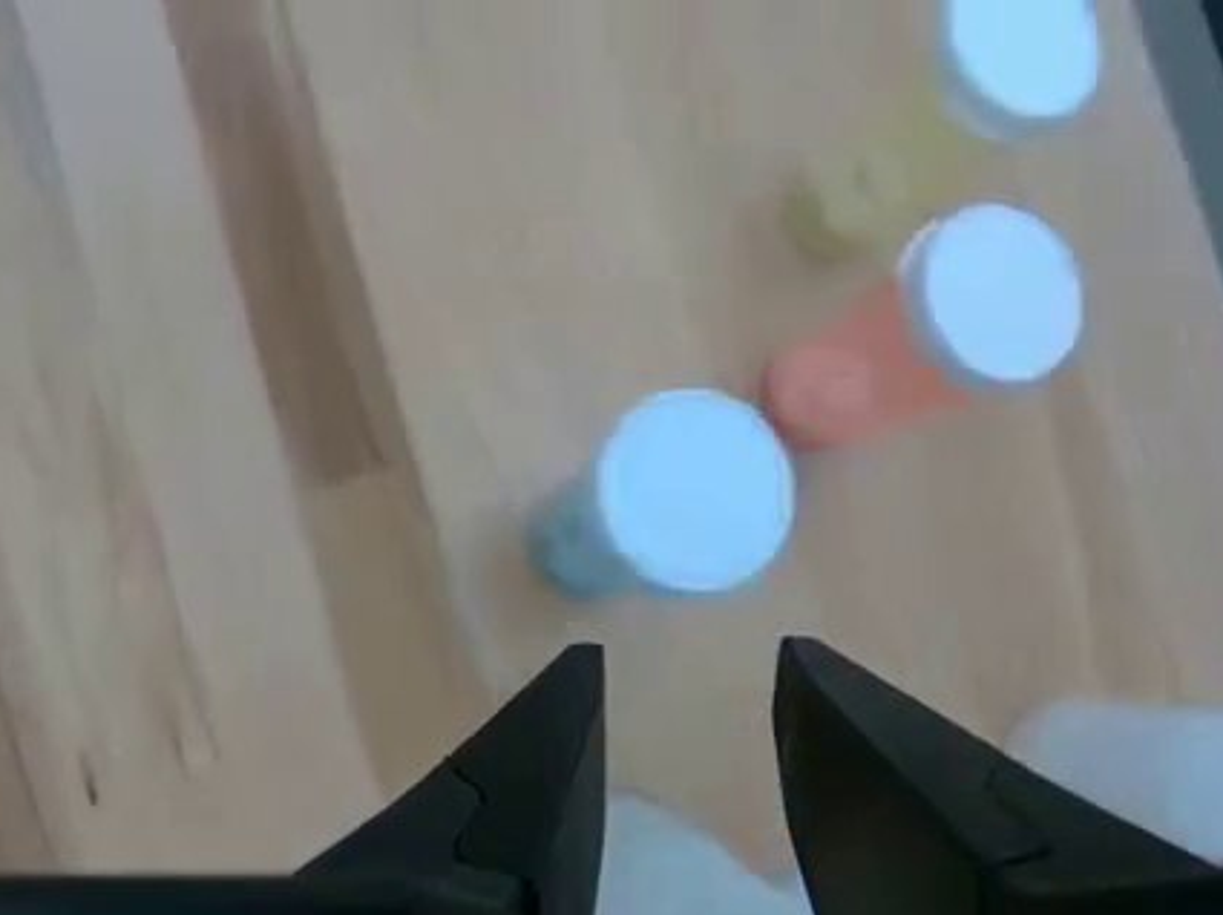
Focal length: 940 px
Q: From the camera, how far is the white cap at (988, 274)? Reply in plain English.
A: 13.0 centimetres or so.
Q: Before I do anything, I need to know how wide the white cap at (988, 274) is. Reply in plain English.
A: I'd say 2.4 centimetres.
